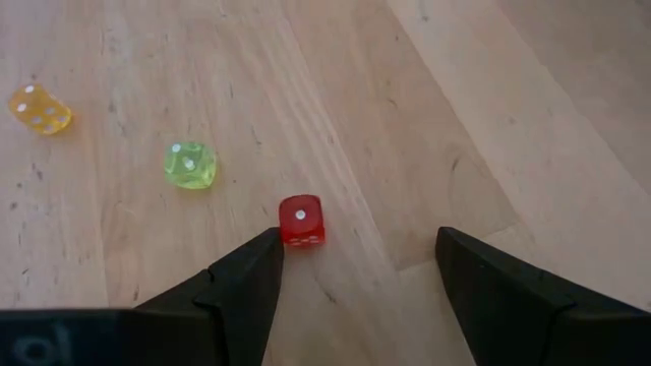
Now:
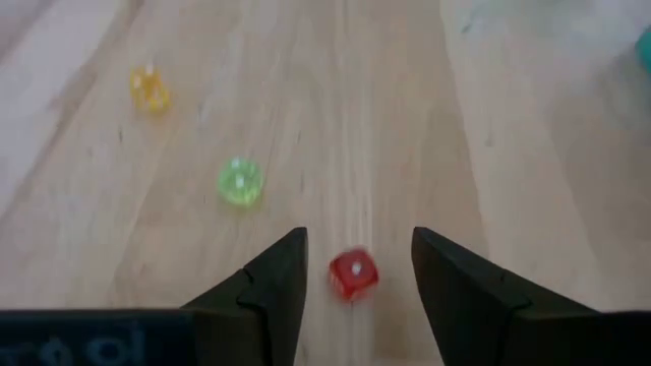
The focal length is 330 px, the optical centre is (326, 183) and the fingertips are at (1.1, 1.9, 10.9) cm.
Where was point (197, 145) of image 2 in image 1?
[128, 147]
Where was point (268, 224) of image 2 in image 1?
[241, 195]
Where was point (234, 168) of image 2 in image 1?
[177, 152]
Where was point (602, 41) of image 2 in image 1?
out of view
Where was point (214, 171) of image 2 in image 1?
[157, 165]
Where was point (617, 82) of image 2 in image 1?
out of view
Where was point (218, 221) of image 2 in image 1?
[185, 213]
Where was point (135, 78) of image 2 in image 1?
[17, 104]
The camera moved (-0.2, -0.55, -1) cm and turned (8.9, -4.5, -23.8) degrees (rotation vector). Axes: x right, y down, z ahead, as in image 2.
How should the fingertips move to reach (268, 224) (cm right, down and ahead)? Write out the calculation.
Same point in image 1: (241, 195)
Lens distortion: small
Without the rotation = (241, 195) rotated by (-8.9, 4.5, 23.8) degrees = (259, 215)
Shift in x = 259 - 268 = -9 px, too small to triangulate
Estimated depth: about 13.0 cm
Right of the camera = (x - centre x) * depth / focal length = (268 - 326) * 13.0 / 330 = -2.3 cm
Down from the camera = (y - centre y) * depth / focal length = (224 - 183) * 13.0 / 330 = 1.6 cm
From the fingertips = (right, down, depth) - fingertips = (-2.3, 1.6, 13.0) - (1.1, 1.9, 10.9) = (-3.4, -0.3, 2.1) cm
Between the fingers? no
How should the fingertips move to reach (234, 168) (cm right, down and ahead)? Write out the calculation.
Same point in image 1: (177, 152)
Lens distortion: small
Without the rotation = (177, 152) rotated by (-8.9, 4.5, 23.8) degrees = (222, 152)
Shift in y = 152 - 168 = -16 px
Pixels from centre = 152 - 183 = -31 px
Depth = (focal length * move down - pixels from centre * move ahead) / shift = (330 * (-0.55) - (-31) * (-1)) / (-16) = (-181.5 - 31) / (-16) = -212.5 / (-16) = 13.3 cm
Right of the camera = (x - centre x) * depth / focal length = (234 - 326) * 13.3 / 330 = -3.7 cm
Down from the camera = (y - centre y) * depth / focal length = (168 - 183) * 13.3 / 330 = -0.6 cm
From the fingertips = (right, down, depth) - fingertips = (-3.7, -0.6, 13.3) - (1.1, 1.9, 10.9) = (-4.8, -2.5, 2.4) cm
Between the fingers? no
